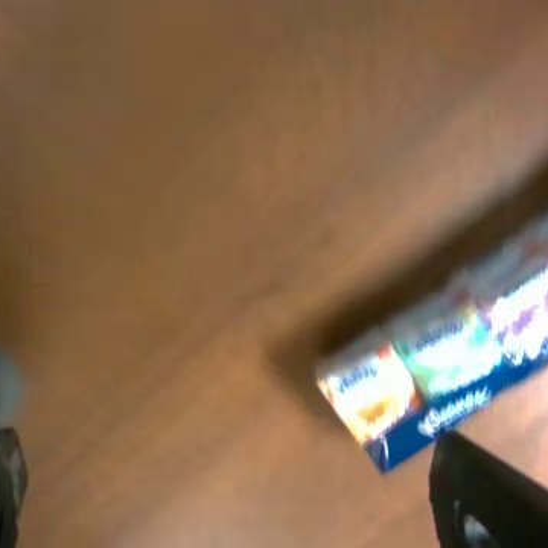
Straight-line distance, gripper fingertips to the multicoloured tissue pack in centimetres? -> 24.4 cm
